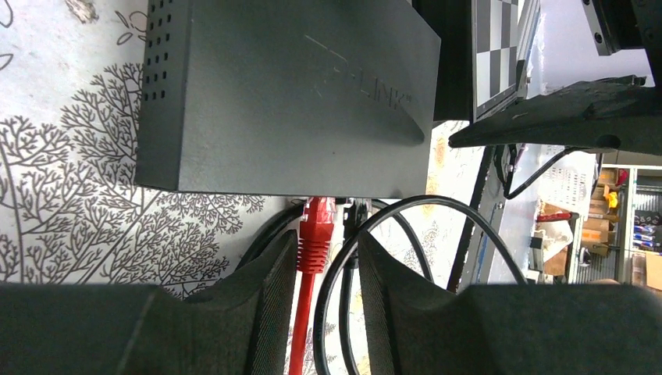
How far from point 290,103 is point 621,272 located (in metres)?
4.48

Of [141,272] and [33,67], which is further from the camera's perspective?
[141,272]

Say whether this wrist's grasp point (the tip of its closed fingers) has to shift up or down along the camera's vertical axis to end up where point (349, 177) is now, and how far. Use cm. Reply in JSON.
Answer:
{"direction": "up", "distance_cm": 2.4}

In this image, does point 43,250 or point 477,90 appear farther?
point 477,90

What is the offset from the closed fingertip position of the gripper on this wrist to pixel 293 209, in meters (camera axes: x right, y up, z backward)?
(-0.015, 0.010, 0.000)

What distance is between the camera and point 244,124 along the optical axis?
9.5 cm

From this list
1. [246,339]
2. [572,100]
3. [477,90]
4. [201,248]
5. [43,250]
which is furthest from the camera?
[477,90]

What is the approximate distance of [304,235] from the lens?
5.58 inches

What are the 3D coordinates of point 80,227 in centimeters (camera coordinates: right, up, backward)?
(-6.7, -1.0, -8.8)

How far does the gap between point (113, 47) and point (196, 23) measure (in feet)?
0.09

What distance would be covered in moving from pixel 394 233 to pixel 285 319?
137 millimetres

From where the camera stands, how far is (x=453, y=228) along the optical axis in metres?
0.34

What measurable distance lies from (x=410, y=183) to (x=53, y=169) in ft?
0.51

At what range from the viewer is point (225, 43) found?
8.8cm

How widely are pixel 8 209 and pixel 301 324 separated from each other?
10.7 cm

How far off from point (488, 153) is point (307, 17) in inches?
14.93

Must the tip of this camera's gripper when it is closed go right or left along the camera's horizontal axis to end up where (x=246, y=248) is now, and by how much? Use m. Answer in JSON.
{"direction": "left", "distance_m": 0.032}

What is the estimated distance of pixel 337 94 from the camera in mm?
129

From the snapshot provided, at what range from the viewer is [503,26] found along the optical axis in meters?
0.28

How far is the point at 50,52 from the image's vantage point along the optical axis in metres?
0.08

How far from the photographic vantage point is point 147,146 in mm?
91

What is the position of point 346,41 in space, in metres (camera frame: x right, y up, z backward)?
(0.005, 0.058, -0.130)

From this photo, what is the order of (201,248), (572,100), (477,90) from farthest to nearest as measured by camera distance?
(477,90) → (572,100) → (201,248)

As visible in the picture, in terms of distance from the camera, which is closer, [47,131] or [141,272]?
[47,131]

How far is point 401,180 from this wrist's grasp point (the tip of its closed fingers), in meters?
0.06

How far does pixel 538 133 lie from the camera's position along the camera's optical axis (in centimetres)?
15.9

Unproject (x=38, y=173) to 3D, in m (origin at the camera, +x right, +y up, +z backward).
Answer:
(-0.071, 0.004, -0.080)
